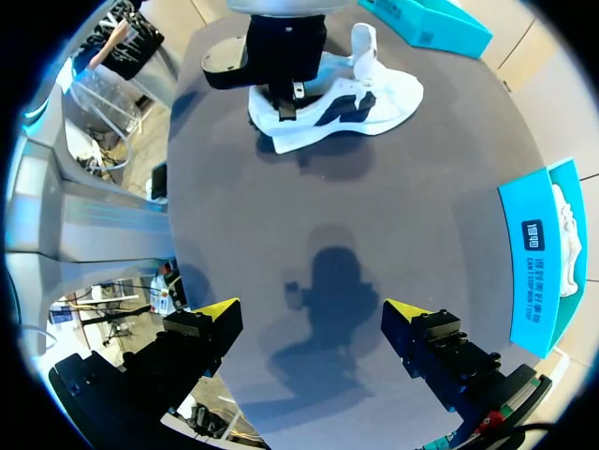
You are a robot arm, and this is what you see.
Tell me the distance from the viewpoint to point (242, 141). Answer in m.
0.309 m.

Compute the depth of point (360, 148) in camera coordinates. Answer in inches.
11.3 in.

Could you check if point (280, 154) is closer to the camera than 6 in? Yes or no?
No.

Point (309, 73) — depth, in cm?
14.9 cm.

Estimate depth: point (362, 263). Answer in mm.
278 mm.

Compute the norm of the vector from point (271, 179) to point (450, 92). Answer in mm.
434 mm.

